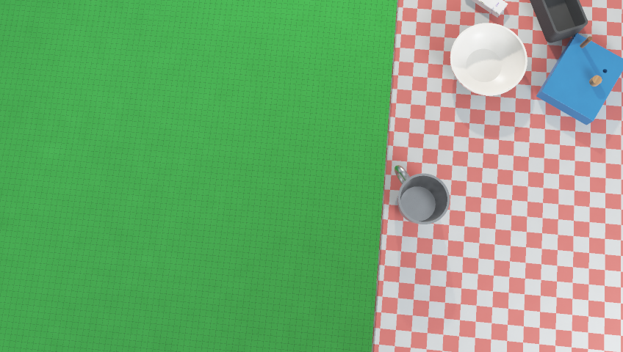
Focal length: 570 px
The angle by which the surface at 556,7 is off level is 0 deg.
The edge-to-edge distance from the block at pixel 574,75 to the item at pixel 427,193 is 22.4 cm.
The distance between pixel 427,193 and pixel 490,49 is 26.0 cm.
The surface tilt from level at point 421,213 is 0 deg.
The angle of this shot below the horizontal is 80 deg.
